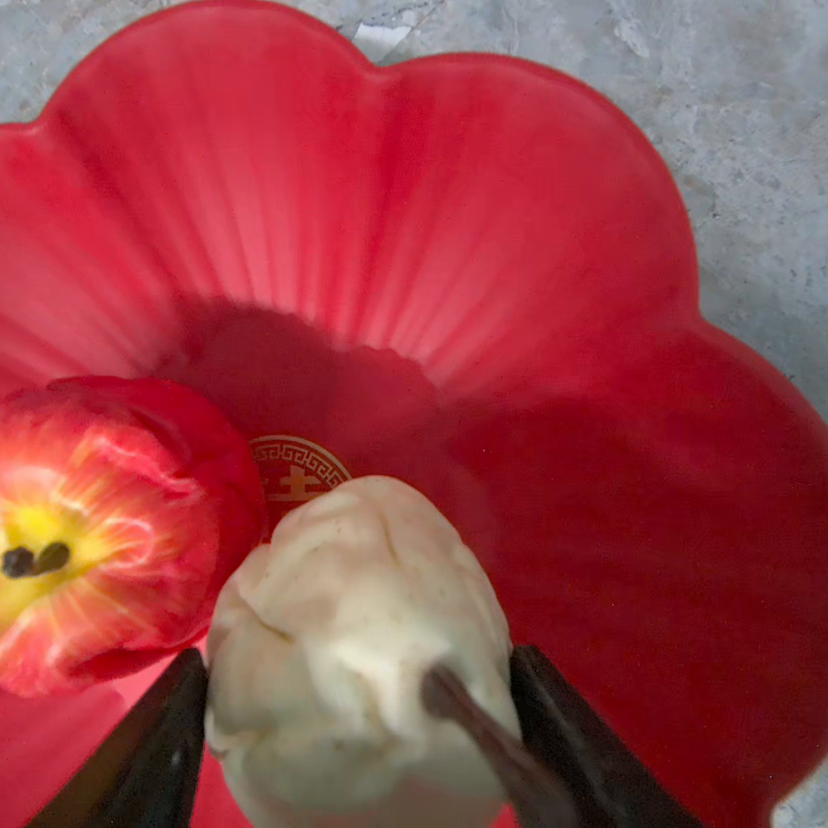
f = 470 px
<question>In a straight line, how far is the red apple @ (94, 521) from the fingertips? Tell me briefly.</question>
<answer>About 0.058 meters straight-line.</answer>
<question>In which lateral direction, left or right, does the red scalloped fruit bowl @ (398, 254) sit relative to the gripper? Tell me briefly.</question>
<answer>Right!</answer>
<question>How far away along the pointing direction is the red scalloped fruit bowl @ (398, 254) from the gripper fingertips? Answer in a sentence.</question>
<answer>It's 0.083 meters.</answer>
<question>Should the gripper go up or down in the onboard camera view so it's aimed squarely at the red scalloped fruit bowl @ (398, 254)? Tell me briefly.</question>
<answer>Up in the wrist-cam view.</answer>
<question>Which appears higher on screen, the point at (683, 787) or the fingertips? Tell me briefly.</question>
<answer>In the image, the fingertips appear higher than the point at (683, 787).</answer>
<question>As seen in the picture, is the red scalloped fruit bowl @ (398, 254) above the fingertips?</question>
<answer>Yes.</answer>
